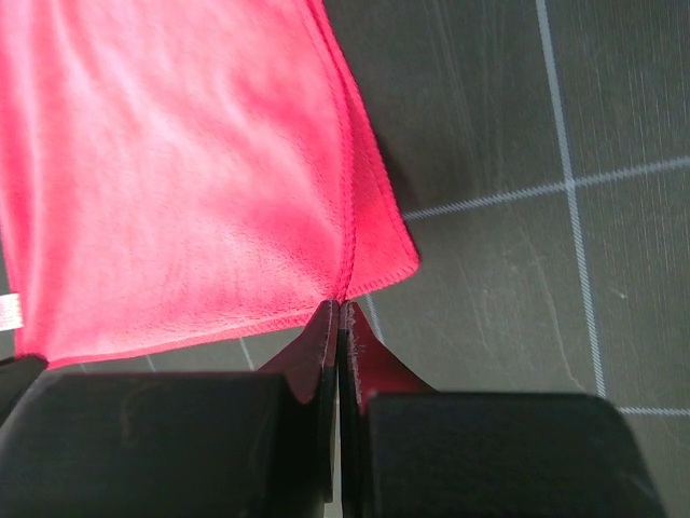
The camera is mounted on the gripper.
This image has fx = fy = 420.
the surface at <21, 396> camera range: 29.4 cm.
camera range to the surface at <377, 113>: 19.4 cm.
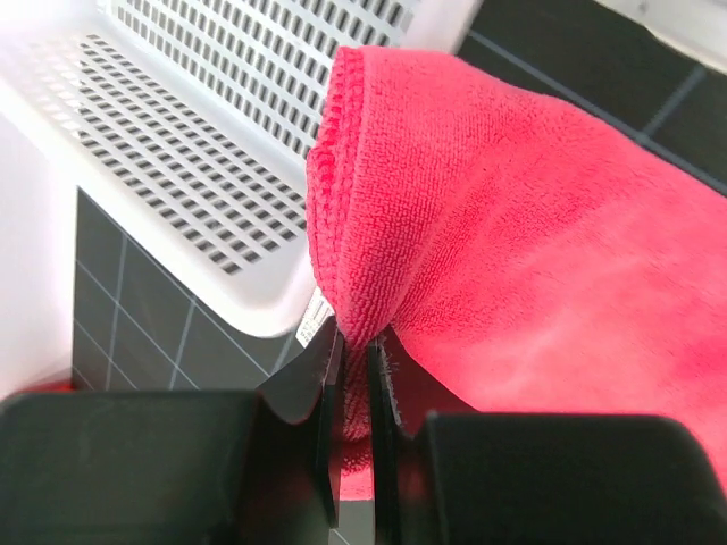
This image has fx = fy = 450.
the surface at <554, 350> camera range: 14.4 cm.
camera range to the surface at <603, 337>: 14.4 cm.
